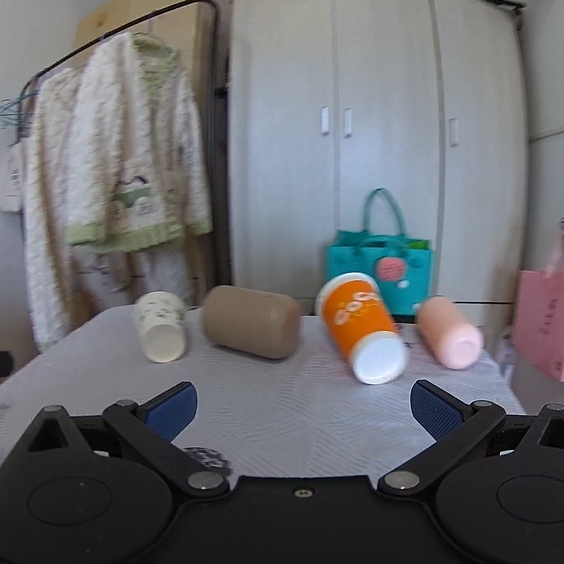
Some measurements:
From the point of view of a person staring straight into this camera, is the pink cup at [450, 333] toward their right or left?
left

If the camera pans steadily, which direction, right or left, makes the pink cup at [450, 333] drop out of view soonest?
left

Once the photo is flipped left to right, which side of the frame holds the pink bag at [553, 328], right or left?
left

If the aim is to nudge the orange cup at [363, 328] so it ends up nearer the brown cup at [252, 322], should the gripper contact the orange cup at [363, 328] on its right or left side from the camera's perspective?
right

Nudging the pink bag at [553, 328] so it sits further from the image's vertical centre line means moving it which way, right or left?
right

